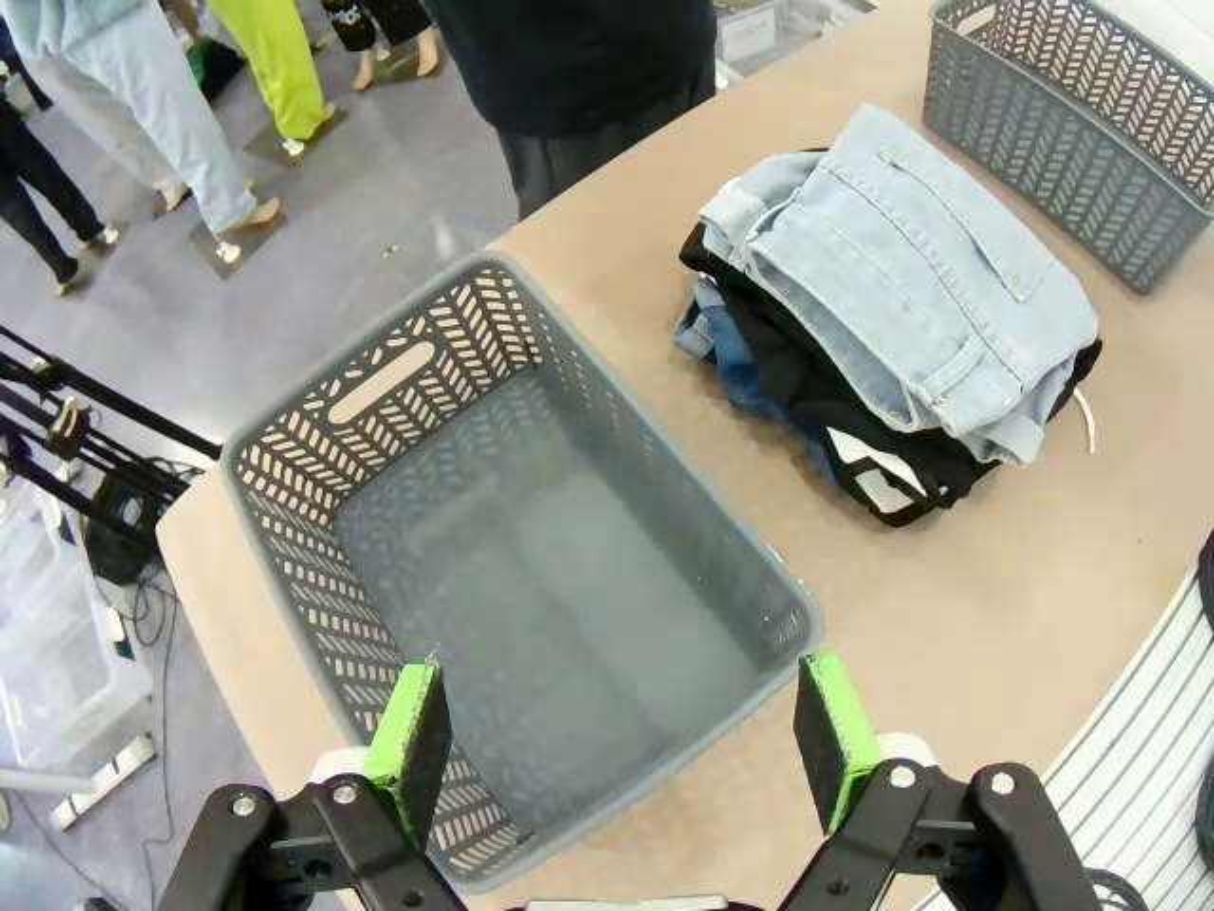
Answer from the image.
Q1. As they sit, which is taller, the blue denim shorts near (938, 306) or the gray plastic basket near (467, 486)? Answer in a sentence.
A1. Of the blue denim shorts near (938, 306) and the gray plastic basket near (467, 486), the blue denim shorts is taller.

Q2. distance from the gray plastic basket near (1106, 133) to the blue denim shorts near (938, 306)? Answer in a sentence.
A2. As the crow flies, the gray plastic basket near (1106, 133) to the blue denim shorts near (938, 306) is 25 cm.

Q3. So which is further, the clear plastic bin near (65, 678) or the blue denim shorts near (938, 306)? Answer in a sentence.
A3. Out of the clear plastic bin near (65, 678) and the blue denim shorts near (938, 306), the one further from the camera is the clear plastic bin.

